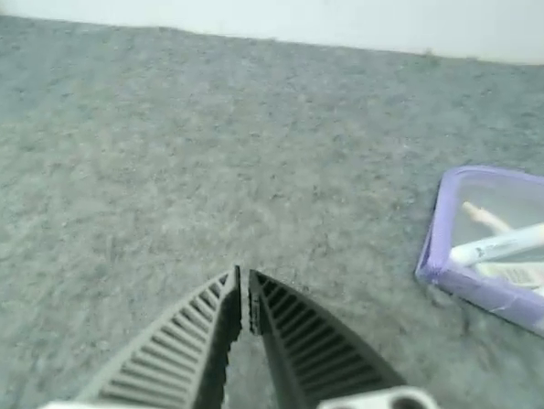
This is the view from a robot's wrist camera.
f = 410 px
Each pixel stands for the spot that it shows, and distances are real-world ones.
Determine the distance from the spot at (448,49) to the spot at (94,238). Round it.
approximately 0.39 m
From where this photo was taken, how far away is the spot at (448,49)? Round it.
approximately 0.43 m
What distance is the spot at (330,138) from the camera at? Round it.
approximately 0.32 m
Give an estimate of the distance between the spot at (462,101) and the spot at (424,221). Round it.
approximately 0.17 m
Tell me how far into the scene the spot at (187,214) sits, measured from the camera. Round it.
approximately 0.26 m
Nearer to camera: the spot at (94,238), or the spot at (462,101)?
the spot at (94,238)
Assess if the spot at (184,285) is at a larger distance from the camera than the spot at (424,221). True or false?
false
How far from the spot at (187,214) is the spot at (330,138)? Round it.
approximately 0.13 m
